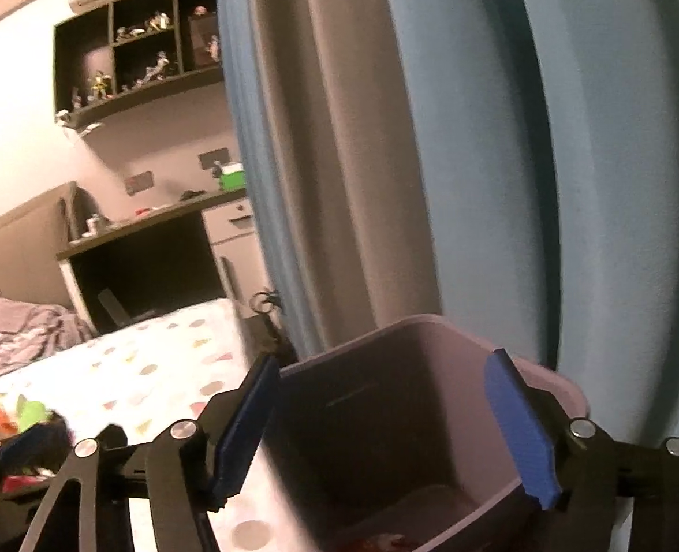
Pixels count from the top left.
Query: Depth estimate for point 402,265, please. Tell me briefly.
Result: About 0.412 m.
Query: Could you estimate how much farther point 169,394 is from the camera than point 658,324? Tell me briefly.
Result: Roughly 0.271 m.
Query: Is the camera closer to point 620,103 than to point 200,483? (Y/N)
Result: N.
